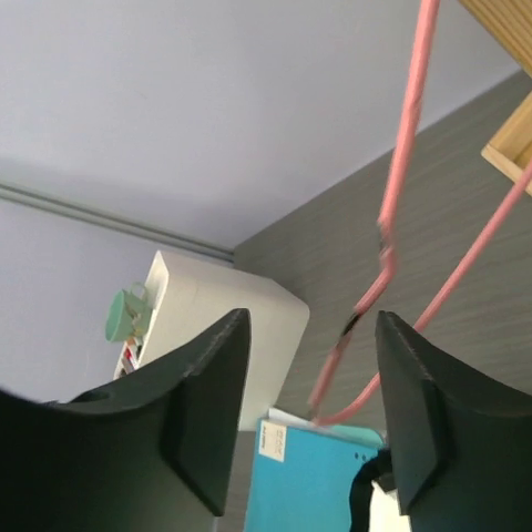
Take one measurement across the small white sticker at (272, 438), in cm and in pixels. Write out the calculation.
Physical size ≈ 5.9 cm
Opposite edges: (271, 457), (274, 423)
Apparent size = √((274 − 271)² + (457 − 423)²) = 34 px
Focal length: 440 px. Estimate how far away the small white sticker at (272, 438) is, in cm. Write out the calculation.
Depth = focal length × physical size ÷ apparent size = 440 × 5.9 ÷ 34 = 76.4 cm
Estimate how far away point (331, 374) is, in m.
0.715
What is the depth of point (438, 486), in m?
0.070
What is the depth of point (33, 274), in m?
0.838
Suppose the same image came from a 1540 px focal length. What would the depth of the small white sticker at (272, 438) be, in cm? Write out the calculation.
Depth = focal length × physical size ÷ apparent size = 1540 × 5.9 ÷ 34 = 267.2 cm
